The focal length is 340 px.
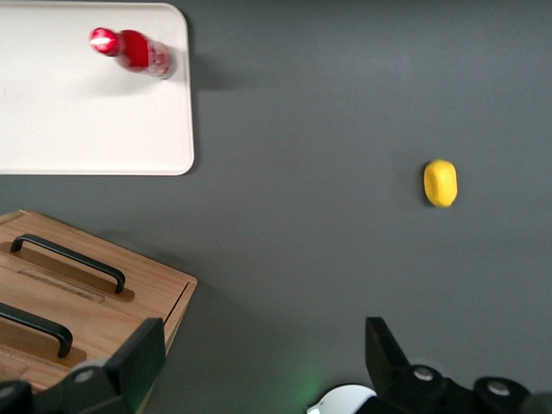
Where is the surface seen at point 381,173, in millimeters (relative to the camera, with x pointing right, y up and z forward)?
(187, 59, 600)

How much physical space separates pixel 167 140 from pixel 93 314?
0.962ft

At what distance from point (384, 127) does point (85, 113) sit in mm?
507

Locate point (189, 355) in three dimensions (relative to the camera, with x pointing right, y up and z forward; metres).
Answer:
(-0.180, -0.308, 0.709)

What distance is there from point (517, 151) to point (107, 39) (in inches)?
25.72

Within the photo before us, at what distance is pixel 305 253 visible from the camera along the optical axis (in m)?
0.643

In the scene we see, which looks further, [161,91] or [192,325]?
[192,325]

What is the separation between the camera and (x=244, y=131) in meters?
0.583

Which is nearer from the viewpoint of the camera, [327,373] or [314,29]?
[314,29]

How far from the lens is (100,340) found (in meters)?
0.428

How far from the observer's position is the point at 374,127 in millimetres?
578

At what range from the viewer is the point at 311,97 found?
0.566 metres

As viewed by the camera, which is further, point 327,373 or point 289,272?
point 327,373

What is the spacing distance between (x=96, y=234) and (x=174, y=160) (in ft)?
0.689

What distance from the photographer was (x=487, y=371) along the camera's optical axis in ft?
2.357

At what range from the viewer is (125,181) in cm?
60.9

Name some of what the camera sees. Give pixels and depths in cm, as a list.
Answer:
- bottle (132,50): 41.7 cm

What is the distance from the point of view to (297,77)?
557 millimetres
